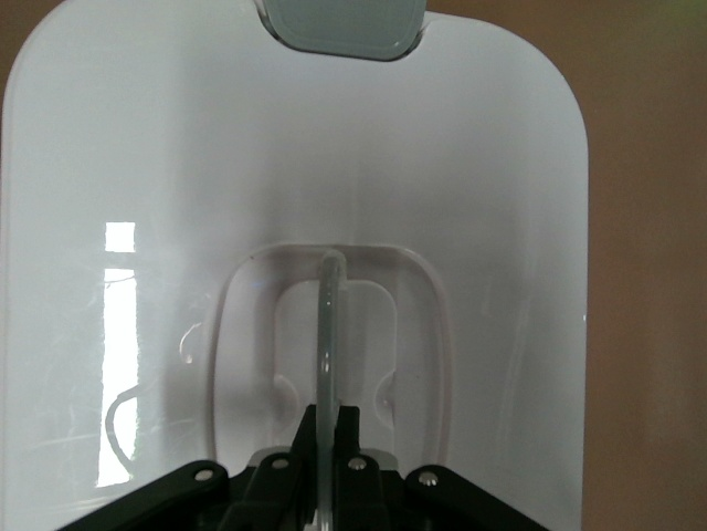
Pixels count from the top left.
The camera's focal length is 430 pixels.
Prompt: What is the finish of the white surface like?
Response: Smooth and glossy, with bright reflections

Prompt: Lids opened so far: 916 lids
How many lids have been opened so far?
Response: 916 lids

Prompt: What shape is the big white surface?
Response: It is roughly a rectangle with rounded corners.

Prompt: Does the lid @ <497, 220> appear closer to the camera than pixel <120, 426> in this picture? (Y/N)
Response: N

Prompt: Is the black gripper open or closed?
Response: Closed, or nearly closed

